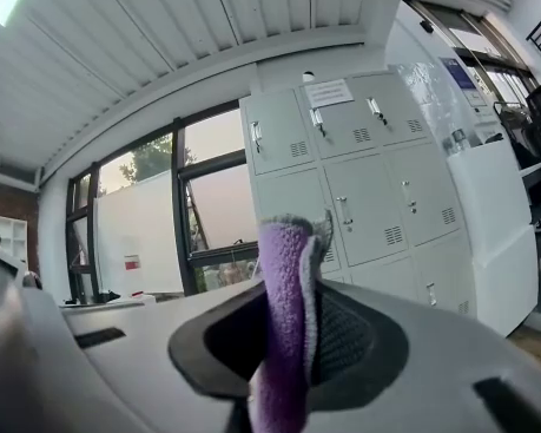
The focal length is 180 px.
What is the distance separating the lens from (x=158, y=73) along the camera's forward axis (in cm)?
134.9

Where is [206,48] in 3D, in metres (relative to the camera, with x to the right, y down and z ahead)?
(-0.657, -1.552, 1.226)

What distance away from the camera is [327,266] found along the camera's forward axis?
661 mm

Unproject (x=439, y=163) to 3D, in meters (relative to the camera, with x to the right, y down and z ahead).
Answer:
(0.758, -0.218, 0.577)

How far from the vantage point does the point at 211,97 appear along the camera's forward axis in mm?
1564

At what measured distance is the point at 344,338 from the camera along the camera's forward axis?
70mm

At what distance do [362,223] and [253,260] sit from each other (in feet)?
3.445

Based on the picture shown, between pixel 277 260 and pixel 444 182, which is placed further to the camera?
pixel 444 182

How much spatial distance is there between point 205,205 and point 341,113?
57.21 inches

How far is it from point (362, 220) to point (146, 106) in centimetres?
226.0

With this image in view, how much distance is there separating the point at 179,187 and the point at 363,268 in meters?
1.663

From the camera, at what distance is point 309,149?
0.709 m

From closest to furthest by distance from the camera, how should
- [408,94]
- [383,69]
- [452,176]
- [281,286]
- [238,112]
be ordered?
[281,286] → [452,176] → [408,94] → [383,69] → [238,112]

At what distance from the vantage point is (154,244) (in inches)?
68.84

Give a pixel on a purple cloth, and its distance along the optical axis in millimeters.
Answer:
(282,330), 90 millimeters

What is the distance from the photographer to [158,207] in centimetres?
176.5

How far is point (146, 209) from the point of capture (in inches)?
71.12

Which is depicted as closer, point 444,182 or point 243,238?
point 444,182
